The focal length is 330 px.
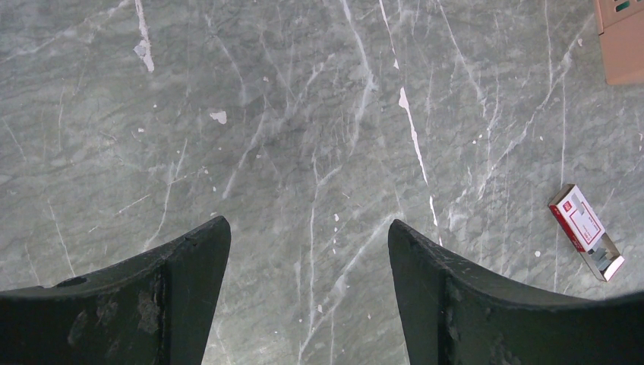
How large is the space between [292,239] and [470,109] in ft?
0.766

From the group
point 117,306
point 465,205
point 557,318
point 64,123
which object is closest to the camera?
point 557,318

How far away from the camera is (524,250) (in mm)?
357

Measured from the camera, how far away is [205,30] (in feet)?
0.926

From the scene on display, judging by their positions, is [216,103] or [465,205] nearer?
[216,103]

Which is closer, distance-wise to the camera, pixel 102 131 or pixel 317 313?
pixel 102 131

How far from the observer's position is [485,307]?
61mm

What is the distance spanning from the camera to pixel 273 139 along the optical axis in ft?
0.959

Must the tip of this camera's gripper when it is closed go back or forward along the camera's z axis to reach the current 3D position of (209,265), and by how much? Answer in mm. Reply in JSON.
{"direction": "back", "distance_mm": 28}

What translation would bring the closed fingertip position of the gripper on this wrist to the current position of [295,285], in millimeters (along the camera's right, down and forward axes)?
(-16, 72, 140)

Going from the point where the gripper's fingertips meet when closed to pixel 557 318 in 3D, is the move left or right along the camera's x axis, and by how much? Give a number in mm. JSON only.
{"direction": "right", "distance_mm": 39}

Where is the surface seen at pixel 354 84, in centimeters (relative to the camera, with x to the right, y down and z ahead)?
(3.2, -9.6, 31.6)

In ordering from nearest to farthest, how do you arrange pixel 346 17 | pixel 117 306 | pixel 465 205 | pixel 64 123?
pixel 117 306, pixel 64 123, pixel 346 17, pixel 465 205

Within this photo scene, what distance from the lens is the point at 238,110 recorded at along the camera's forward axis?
0.937 ft

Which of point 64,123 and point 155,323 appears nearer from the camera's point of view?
point 155,323

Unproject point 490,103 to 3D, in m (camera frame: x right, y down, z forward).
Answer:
(0.186, -0.089, 0.358)

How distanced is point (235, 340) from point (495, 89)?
36.6cm

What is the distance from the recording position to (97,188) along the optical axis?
25.4 centimetres

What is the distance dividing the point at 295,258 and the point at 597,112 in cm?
40.9

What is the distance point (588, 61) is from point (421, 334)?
1.542ft

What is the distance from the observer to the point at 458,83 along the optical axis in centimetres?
34.8

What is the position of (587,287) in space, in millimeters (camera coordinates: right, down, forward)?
(311, 119, 378)

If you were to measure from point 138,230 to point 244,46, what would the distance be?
0.180m

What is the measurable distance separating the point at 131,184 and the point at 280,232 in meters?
0.126

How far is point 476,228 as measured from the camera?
0.343 metres

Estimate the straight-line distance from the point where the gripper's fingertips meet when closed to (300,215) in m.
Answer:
0.146

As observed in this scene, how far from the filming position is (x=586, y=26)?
0.404 meters
